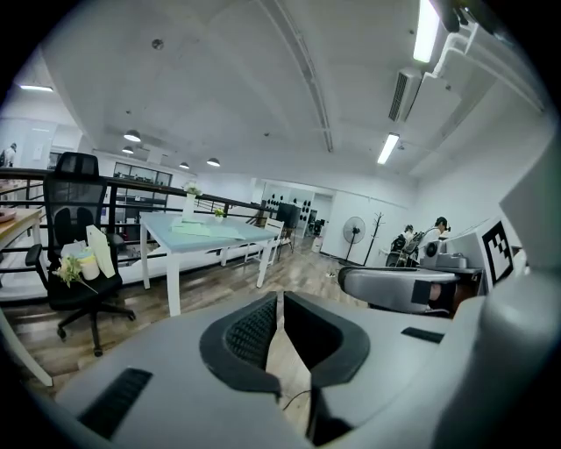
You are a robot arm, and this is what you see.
Question: Depth-wise, the point at (319, 185) or the point at (173, 255): which comes first?
Answer: the point at (173, 255)

Question: What's the depth to the point at (375, 183) in feet?
Answer: approximately 11.5 ft

Question: Is the point at (393, 225) farther from the camera than the point at (299, 114)? Write 1 for yes and 0 for no.
Answer: 1

Question: Compute the depth difference, the point at (165, 170) minus the point at (330, 268). Report lengths in feet.
Answer: approximately 6.2 ft

Question: Please give distance of the point at (299, 114) from the point at (165, 170). Report lengths in feet.
Answer: approximately 21.7 ft

